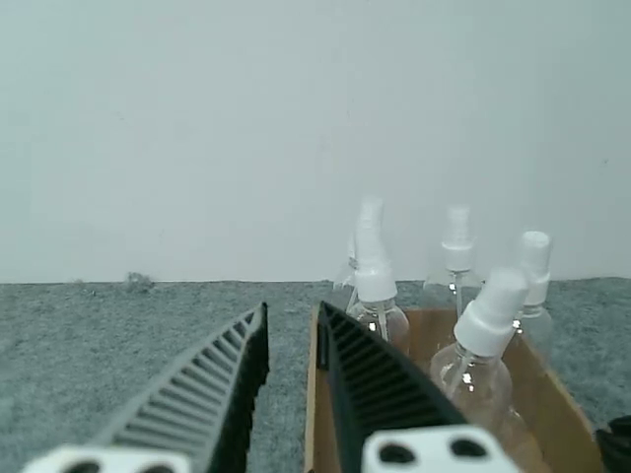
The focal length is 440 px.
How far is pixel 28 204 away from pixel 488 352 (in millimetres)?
526

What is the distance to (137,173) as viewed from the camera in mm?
505

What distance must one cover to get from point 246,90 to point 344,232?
19.3 centimetres

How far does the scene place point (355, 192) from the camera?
0.51 meters

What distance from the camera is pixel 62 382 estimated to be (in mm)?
394

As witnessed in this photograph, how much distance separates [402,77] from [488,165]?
0.453 feet

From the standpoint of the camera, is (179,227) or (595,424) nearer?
(595,424)

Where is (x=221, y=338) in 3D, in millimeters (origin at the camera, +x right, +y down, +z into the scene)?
(-23, 24, 108)

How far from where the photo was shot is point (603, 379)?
385mm

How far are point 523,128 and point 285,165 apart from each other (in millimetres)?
259

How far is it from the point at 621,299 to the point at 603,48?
0.28 m

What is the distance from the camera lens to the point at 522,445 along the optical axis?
31.4 cm

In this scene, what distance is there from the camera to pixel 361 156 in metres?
0.49

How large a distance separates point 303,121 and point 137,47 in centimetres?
18.2

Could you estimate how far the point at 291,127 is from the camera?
482mm

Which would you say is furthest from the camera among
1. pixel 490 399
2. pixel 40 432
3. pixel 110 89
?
pixel 110 89

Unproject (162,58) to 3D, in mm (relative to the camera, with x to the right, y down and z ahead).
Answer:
(-156, -184, 456)

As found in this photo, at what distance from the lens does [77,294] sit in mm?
538

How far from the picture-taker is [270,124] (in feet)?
1.58

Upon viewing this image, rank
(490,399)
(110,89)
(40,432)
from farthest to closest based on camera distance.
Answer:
1. (110,89)
2. (40,432)
3. (490,399)

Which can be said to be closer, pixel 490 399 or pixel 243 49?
pixel 490 399

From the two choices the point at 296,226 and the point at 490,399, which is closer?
the point at 490,399

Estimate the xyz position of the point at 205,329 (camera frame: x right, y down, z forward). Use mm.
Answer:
(-115, 95, 466)
